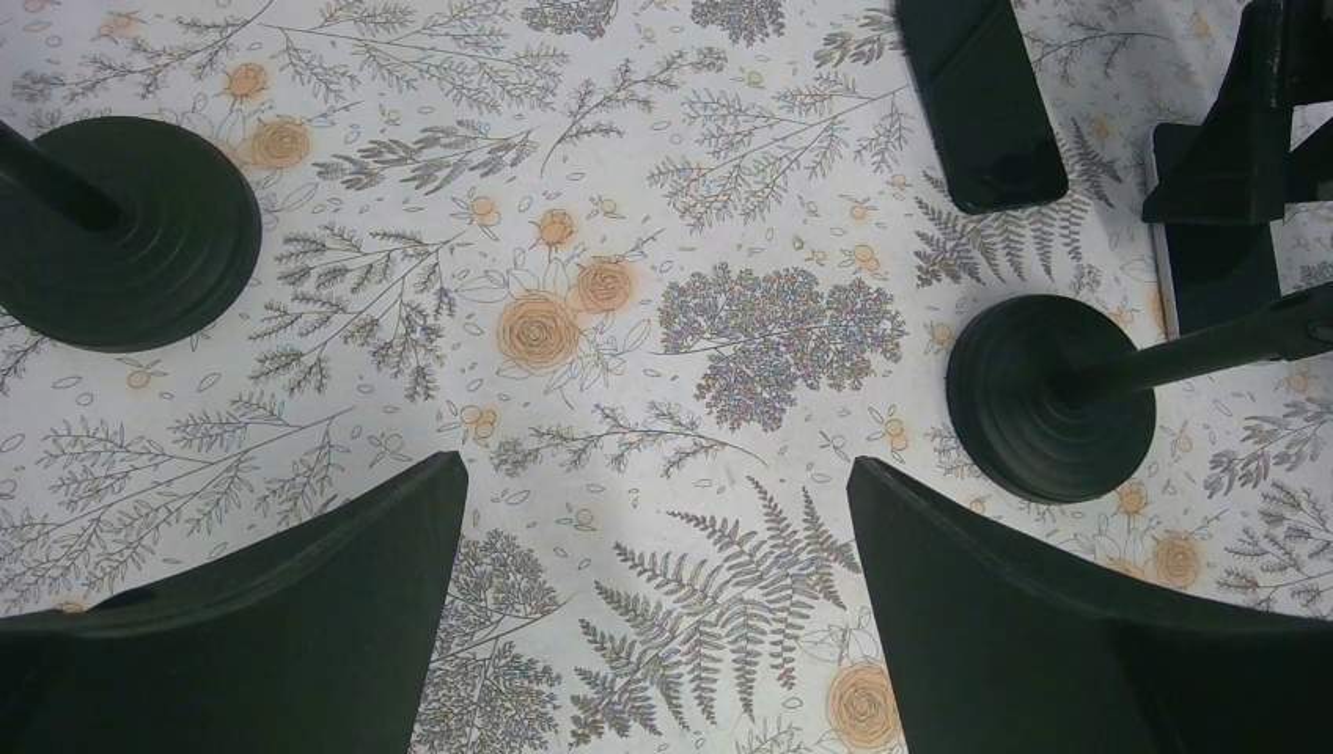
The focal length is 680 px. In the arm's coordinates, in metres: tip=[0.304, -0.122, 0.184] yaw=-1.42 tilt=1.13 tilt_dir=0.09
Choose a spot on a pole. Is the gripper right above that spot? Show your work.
Pole: at (35, 173)
Where the gripper would land: (613, 517)
Offset right in the picture ≈ -0.226 m
Offset up in the picture ≈ 0.120 m
Picture right, in the arm's axes = (cos(yaw), sin(yaw)) = (cos(-1.42), sin(-1.42)) = (0.150, -0.989)
Picture up, in the arm's axes = (-sin(yaw), cos(yaw)) = (0.989, 0.150)
Move = offset right × picture right + offset up × picture up = -0.226 × (0.150, -0.989) + 0.120 × (0.989, 0.150) = (0.085, 0.242) m
Goal = tip + move = (0.304, -0.122) + (0.085, 0.242) = (0.389, 0.120) m
Length of the move = √(0.085² + 0.242²) = 0.256 m
Lined up (within 0.02 m)? 0.256 ≥ 0.02, so no
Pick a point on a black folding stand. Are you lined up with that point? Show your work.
Black folding stand: at (131, 228)
Where the gripper would land: (613, 517)
Offset right in the picture ≈ -0.220 m
Offset up in the picture ≈ 0.121 m
Picture right, in the arm's axes = (cos(yaw), sin(yaw)) = (cos(-1.42), sin(-1.42)) = (0.150, -0.989)
Picture up, in the arm's axes = (-sin(yaw), cos(yaw)) = (0.989, 0.150)
Move = offset right × picture right + offset up × picture up = -0.220 × (0.150, -0.989) + 0.121 × (0.989, 0.150) = (0.087, 0.236) m
Goal = tip + move = (0.304, -0.122) + (0.087, 0.236) = (0.391, 0.114) m
Length of the move = √(0.087² + 0.236²) = 0.252 m
Lined up (within 0.02 m)? 0.252 ≥ 0.02, so no
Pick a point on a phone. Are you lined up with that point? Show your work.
Phone: at (1002, 164)
Where the gripper would land: (613, 517)
Offset right in the picture ≈ 0.215 m
Offset up in the picture ≈ 0.200 m
Picture right, in the arm's axes = (cos(yaw), sin(yaw)) = (cos(-1.42), sin(-1.42)) = (0.150, -0.989)
Picture up, in the arm's axes = (-sin(yaw), cos(yaw)) = (0.989, 0.150)
Move = offset right × picture right + offset up × picture up = 0.215 × (0.150, -0.989) + 0.200 × (0.989, 0.150) = (0.230, -0.183) m
Goal = tip + move = (0.304, -0.122) + (0.230, -0.183) = (0.534, -0.305) m
Length of the move = √(0.230² + (-0.183)²) = 0.294 m
Lined up (within 0.02 m)? 0.294 ≥ 0.02, so no
